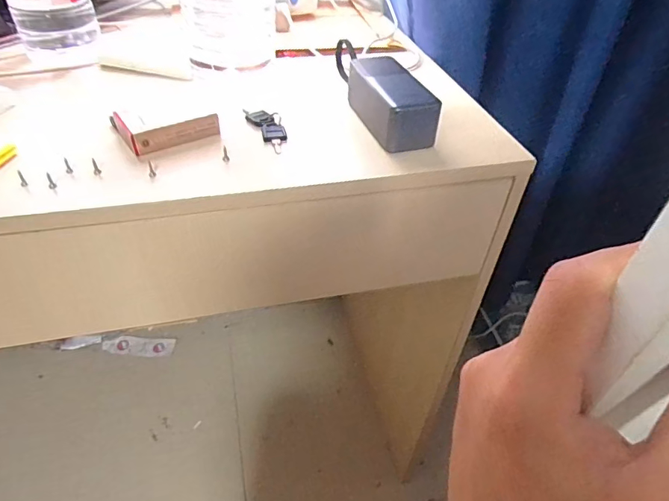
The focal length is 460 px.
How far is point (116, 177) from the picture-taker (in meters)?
0.427

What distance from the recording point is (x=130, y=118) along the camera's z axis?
46.2 cm

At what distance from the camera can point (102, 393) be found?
1130 millimetres

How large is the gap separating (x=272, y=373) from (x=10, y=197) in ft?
2.732

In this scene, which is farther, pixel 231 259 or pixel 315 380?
pixel 315 380

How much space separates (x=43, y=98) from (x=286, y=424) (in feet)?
2.644

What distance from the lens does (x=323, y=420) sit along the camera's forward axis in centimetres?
107.4

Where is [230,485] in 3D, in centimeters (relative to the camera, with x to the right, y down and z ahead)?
(-21.3, 48.2, 94.7)

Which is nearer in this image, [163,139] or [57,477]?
[163,139]

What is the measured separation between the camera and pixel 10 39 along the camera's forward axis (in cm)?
63.7

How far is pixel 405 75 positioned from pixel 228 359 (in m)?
0.892

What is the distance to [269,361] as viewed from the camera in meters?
1.160

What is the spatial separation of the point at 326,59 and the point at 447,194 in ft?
0.920

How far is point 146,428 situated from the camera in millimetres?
1059

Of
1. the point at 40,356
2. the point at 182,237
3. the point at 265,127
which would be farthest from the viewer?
the point at 40,356

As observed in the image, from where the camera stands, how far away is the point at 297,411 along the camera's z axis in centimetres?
107.8

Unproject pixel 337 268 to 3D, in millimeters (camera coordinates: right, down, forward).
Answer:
(4, 20, 516)

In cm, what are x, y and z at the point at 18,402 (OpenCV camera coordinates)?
(-75.0, 36.2, 109.7)

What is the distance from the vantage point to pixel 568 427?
136 millimetres

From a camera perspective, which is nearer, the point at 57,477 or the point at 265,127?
the point at 265,127

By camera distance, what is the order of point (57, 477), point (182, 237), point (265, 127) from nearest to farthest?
point (182, 237), point (265, 127), point (57, 477)

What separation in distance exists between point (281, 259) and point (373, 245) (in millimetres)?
99

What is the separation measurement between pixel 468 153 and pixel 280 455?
802mm
